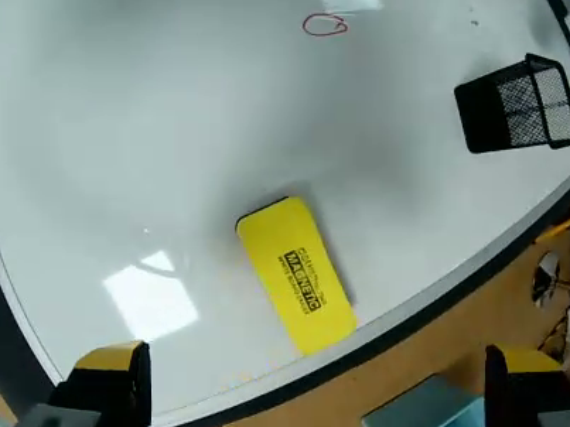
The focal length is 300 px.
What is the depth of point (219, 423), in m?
0.215
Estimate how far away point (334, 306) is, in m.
0.205
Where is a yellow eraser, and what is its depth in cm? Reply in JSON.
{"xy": [280, 238], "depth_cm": 19.0}
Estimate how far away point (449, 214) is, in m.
0.260
